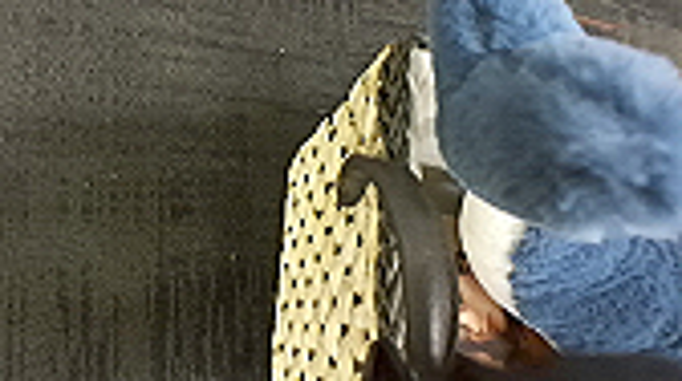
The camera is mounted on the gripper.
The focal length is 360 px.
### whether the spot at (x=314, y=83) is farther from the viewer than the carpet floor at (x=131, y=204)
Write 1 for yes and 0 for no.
1

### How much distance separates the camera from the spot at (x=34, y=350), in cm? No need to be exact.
31 centimeters.

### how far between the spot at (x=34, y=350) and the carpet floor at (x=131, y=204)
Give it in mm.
146 millimeters.

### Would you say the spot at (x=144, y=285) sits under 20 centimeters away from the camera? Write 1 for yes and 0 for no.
0

